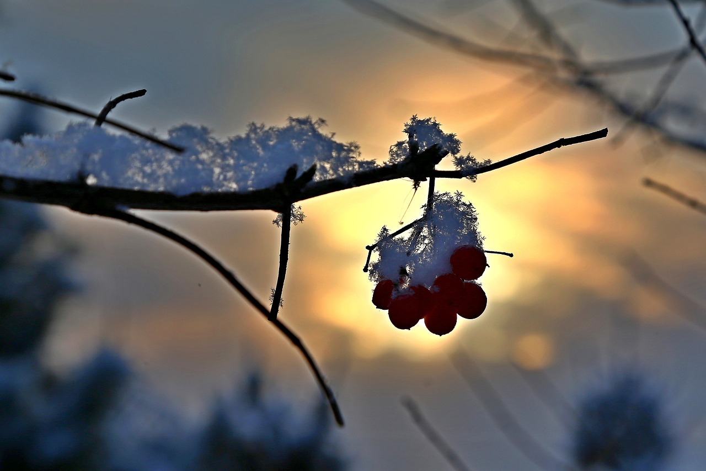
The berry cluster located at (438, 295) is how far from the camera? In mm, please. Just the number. 185
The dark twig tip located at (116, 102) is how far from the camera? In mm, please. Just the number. 147
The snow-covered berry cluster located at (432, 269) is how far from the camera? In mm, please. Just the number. 184
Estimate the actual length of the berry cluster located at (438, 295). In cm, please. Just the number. 2.8
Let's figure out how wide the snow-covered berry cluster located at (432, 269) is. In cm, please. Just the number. 3.3
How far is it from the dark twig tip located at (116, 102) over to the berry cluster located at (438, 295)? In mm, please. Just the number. 93
